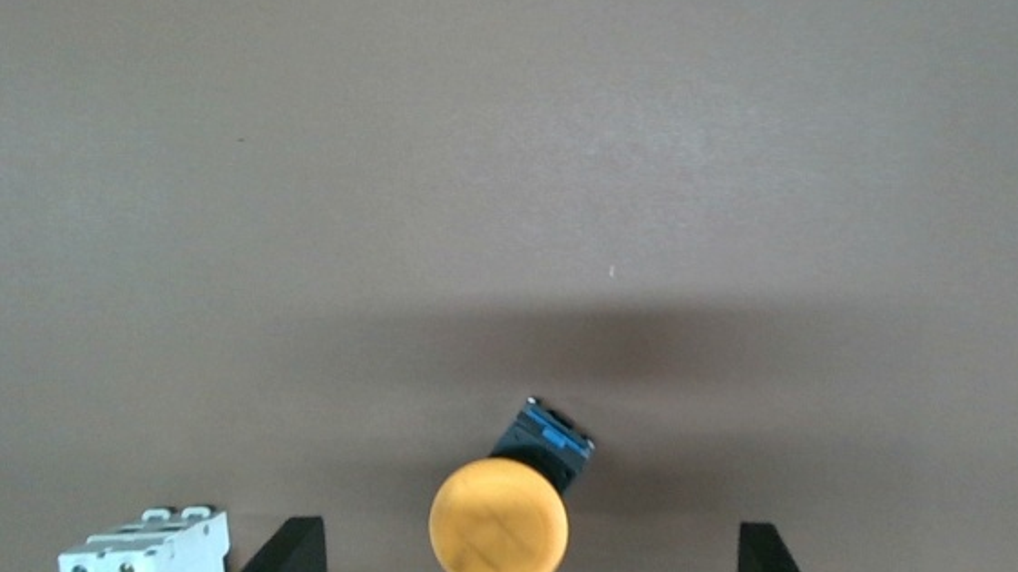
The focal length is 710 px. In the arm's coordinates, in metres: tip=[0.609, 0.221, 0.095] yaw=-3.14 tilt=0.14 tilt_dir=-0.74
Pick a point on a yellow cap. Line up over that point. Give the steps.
Yellow cap: at (499, 525)
Where the gripper would land: (557, 495)
Offset right in the picture ≈ -0.016 m
Offset up in the picture ≈ -0.007 m
Picture right, in the arm's axes = (cos(yaw), sin(yaw)) = (cos(-3.14), sin(-3.14)) = (-1.000, -0.002)
Picture up, in the arm's axes = (-sin(yaw), cos(yaw)) = (0.002, -1.000)
Move = offset right · picture right + offset up · picture up = -0.016 · (-1.000, -0.002) + (-0.007) · (0.002, -1.000) = (0.016, 0.007) m
Target = tip + move = (0.609, 0.221) + (0.016, 0.007) = (0.625, 0.228) m
Length of the move = √(0.016² + 0.007²) = 0.017 m
Already lined up (within 0.02 m)? 0.017 < 0.02, so yes
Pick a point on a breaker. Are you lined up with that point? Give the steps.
Breaker: at (129, 563)
Where the gripper would land: (557, 495)
Offset right in the picture ≈ -0.154 m
Offset up in the picture ≈ -0.037 m
Picture right, in the arm's axes = (cos(yaw), sin(yaw)) = (cos(-3.14), sin(-3.14)) = (-1.000, -0.002)
Picture up, in the arm's axes = (-sin(yaw), cos(yaw)) = (0.002, -1.000)
Move = offset right · picture right + offset up · picture up = -0.154 · (-1.000, -0.002) + (-0.037) · (0.002, -1.000) = (0.154, 0.037) m
Target = tip + move = (0.609, 0.221) + (0.154, 0.037) = (0.763, 0.258) m
Length of the move = √(0.154² + 0.037²) = 0.158 m
Lined up (within 0.02 m)? 0.158 ≥ 0.02, so no
